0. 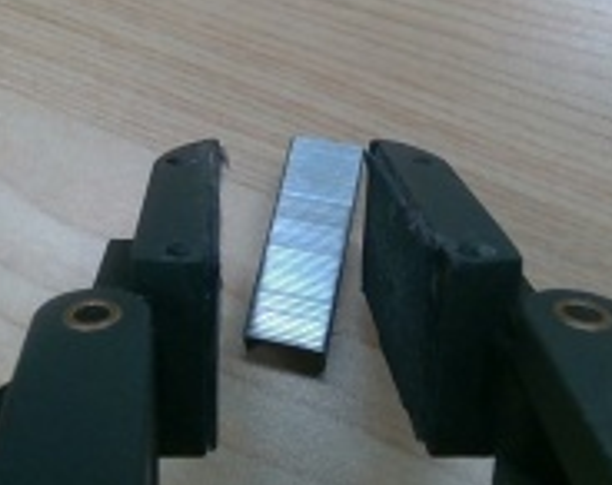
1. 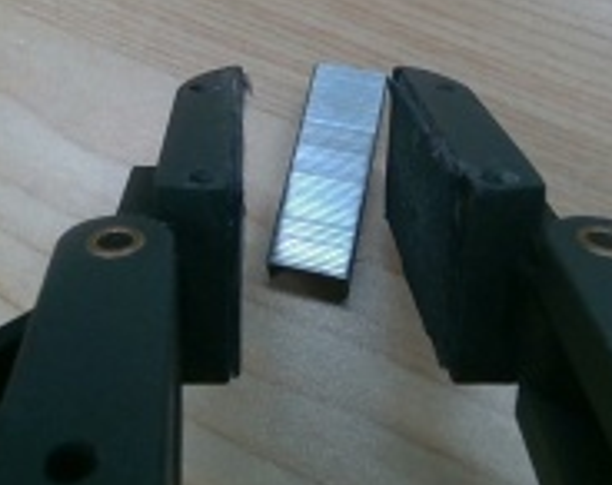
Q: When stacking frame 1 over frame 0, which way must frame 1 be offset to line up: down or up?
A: down
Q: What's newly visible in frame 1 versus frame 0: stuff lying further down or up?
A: down
